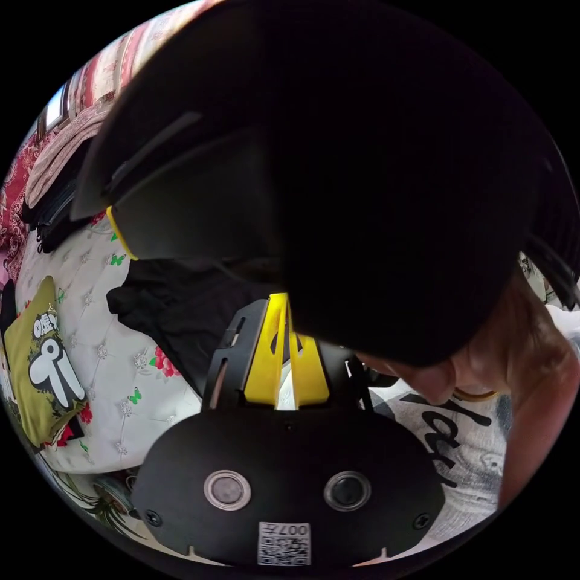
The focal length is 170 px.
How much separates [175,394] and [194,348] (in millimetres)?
103

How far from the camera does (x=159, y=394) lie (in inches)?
9.23

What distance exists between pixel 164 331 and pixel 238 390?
12.50 inches

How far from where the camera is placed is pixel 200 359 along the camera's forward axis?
11.12 inches

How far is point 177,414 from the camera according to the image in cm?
23.1

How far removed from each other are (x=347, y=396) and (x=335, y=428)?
0.059 ft

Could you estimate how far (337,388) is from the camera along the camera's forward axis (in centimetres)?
6.3

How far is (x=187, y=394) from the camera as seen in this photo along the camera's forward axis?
253 mm

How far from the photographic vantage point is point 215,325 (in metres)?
0.317

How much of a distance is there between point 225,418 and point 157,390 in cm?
34.2

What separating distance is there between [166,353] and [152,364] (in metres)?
0.043

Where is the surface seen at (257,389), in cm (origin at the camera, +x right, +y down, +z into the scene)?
(-1.4, 3.9, 6.3)

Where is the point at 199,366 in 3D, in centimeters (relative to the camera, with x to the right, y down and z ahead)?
(-17.8, 13.8, 27.6)

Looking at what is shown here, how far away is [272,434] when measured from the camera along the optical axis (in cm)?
4.3

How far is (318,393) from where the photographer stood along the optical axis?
6.3 cm

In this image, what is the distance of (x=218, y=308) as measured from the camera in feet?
1.084

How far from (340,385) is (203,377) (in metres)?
0.304

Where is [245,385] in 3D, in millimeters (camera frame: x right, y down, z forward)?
(-20, 38, 64)
